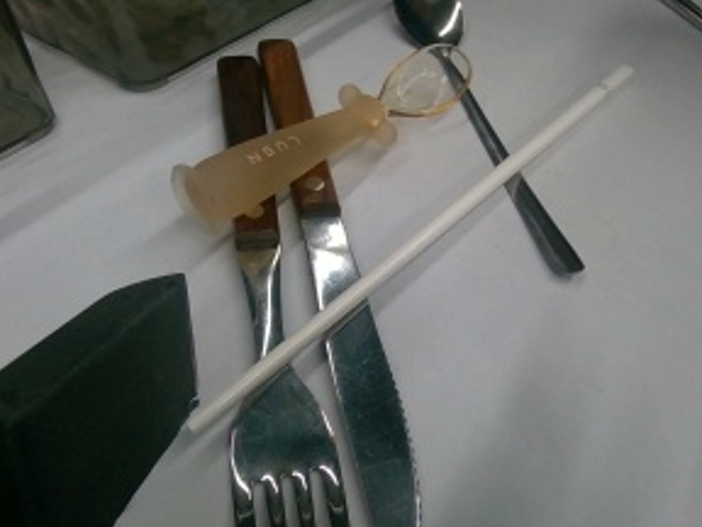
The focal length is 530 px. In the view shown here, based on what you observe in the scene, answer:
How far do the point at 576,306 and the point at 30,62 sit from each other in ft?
0.632

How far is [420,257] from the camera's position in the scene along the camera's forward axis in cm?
16.8

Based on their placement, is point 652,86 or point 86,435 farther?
point 652,86

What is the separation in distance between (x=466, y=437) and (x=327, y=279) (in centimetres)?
5.8

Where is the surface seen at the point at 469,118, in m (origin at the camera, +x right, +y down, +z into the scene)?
(0.050, -0.061, 0.216)

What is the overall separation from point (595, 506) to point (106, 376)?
11.4 centimetres

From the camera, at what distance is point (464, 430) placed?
0.437 ft

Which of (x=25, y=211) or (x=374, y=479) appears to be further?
(x=25, y=211)

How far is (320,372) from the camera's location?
14.2 cm

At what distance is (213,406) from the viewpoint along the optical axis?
133mm

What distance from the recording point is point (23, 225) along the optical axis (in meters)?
0.168

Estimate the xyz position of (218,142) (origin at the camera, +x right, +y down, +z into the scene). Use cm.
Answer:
(-4.8, -4.4, 19.7)

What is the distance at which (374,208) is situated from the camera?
180 millimetres

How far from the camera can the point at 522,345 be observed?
15.0 centimetres

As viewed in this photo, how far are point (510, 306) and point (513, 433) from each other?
0.132 ft

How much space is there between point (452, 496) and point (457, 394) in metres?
0.026

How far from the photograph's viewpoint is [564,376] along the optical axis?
0.144m

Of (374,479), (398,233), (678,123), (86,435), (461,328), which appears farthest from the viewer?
(678,123)

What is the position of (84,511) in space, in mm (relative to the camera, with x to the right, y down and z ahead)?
(-30, 28, 64)

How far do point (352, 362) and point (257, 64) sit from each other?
133mm

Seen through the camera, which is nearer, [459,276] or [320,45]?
[459,276]

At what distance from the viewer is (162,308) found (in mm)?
78

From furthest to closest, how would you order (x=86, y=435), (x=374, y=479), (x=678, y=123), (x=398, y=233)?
(x=678, y=123) > (x=398, y=233) > (x=374, y=479) > (x=86, y=435)
